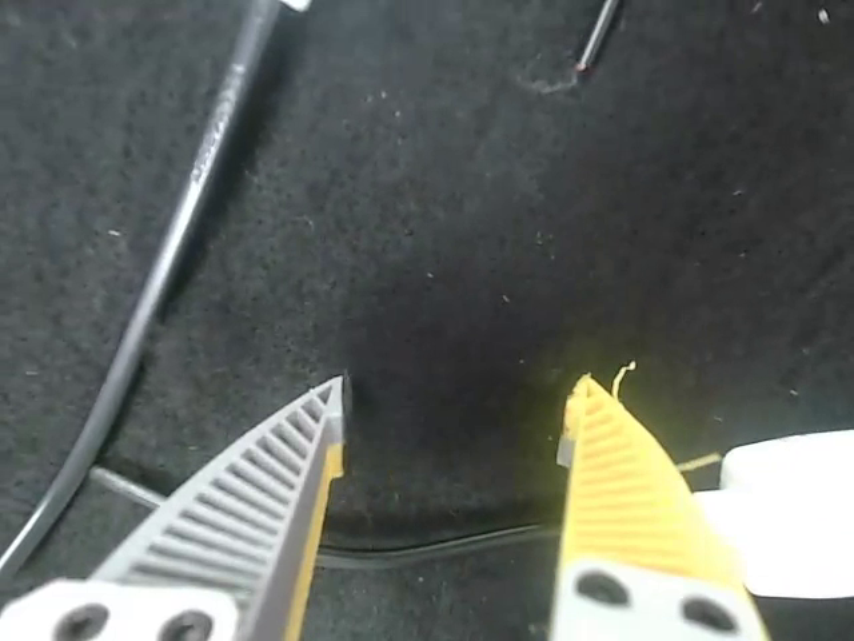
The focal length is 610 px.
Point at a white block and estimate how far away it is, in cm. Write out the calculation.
Location: (787, 508)
Edge pixels: (774, 440), (774, 597)
Span in the image = 597 - 440 = 157 px
Real span ≈ 3.2 cm
Depth = focal length × real span / span in the image = 610 × 3.2 / 157 = 12.4 cm
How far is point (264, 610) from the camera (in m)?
0.074
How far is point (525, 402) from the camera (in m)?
0.126
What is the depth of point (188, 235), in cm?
11.0
